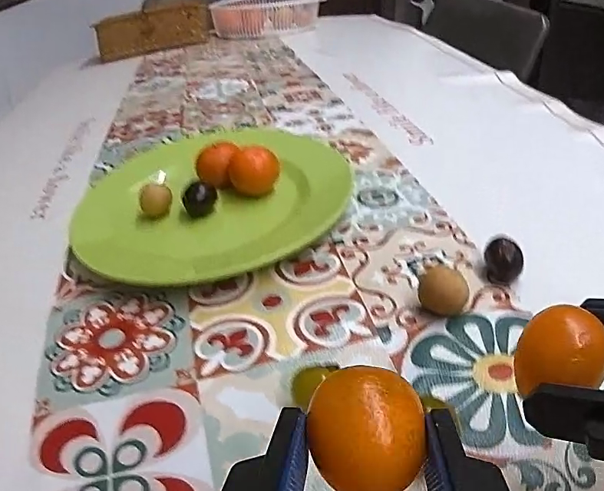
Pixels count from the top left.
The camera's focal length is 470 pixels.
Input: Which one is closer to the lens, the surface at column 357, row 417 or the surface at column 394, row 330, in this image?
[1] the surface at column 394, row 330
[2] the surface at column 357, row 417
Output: 2
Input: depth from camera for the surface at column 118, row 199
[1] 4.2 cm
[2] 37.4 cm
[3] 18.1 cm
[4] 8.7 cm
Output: 2
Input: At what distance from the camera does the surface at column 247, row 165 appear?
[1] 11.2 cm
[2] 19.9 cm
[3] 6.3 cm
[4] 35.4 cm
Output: 4
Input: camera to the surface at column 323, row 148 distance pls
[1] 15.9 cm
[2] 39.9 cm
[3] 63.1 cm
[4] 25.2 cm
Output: 2
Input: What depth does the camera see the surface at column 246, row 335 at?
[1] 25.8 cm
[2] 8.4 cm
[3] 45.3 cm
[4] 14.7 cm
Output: 1
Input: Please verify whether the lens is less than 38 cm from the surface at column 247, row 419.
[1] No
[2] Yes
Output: 2
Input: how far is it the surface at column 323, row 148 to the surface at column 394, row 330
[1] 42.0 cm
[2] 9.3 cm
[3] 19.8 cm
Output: 3
